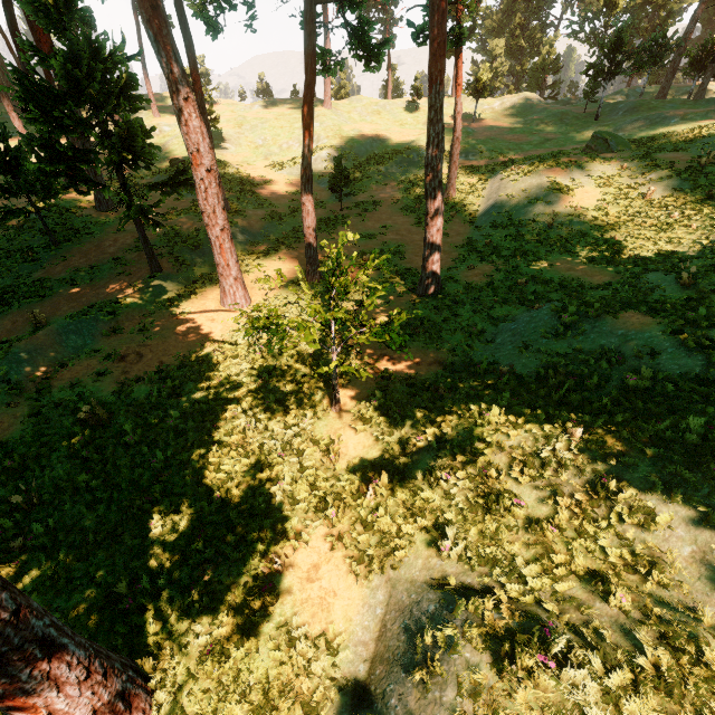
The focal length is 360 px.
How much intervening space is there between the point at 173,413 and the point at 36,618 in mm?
7099

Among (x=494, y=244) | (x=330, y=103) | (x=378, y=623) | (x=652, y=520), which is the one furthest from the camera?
(x=330, y=103)

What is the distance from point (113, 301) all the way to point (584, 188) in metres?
25.8

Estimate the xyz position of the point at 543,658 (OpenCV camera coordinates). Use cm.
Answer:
(241, 391, 464)

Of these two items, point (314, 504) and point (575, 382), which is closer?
point (314, 504)

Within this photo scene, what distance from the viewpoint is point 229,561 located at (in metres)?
7.80

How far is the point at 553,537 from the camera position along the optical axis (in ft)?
21.8

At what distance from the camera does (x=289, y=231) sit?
75.9 feet

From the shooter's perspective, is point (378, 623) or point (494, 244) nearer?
point (378, 623)

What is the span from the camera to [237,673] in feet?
20.7

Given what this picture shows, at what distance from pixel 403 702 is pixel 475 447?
4.88m

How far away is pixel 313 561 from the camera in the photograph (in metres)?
7.75

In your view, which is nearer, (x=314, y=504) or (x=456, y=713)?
(x=456, y=713)

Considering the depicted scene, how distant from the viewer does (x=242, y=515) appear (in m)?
8.63

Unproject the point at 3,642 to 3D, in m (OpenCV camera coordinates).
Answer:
(-3.82, 3.08, 3.86)

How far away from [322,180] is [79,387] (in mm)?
25154

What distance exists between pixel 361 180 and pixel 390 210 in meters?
7.03

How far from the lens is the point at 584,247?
16.8m

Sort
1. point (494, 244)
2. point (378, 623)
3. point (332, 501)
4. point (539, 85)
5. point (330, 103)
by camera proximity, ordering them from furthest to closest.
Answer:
1. point (539, 85)
2. point (330, 103)
3. point (494, 244)
4. point (332, 501)
5. point (378, 623)

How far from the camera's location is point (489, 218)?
71.7ft

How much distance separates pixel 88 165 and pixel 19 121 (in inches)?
1424

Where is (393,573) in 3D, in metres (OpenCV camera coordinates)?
(0.73, 4.37, 7.23)

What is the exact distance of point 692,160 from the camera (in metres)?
20.1
